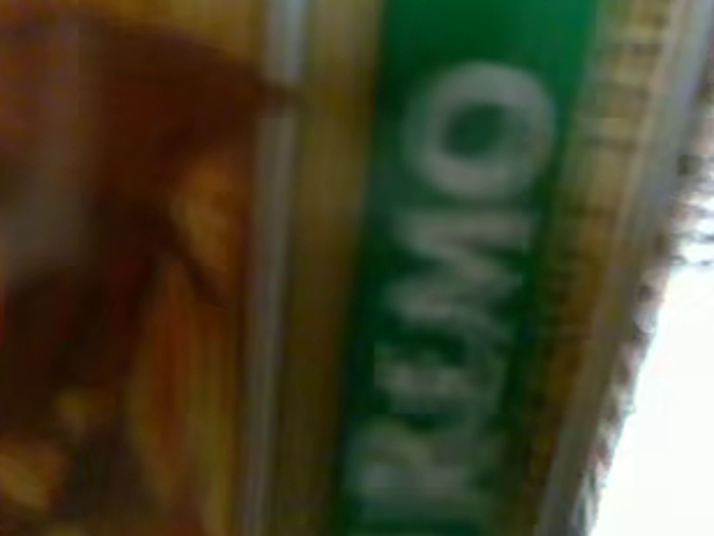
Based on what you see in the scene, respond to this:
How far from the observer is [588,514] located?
0.336 feet

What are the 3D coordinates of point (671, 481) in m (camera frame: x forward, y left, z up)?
(0.101, -0.038, -0.026)

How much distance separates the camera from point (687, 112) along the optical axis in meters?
0.08

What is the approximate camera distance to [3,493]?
2.37 inches

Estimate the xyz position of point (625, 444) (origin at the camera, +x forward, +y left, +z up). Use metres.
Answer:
(0.099, -0.032, -0.021)

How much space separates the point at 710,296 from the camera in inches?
3.58

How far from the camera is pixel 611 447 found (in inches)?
3.89

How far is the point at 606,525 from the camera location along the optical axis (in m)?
0.10

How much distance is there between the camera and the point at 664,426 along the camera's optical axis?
0.10 meters

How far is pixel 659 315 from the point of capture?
0.09 m

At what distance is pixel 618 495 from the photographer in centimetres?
10.2

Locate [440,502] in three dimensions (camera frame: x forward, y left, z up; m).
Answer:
(0.064, -0.006, -0.019)
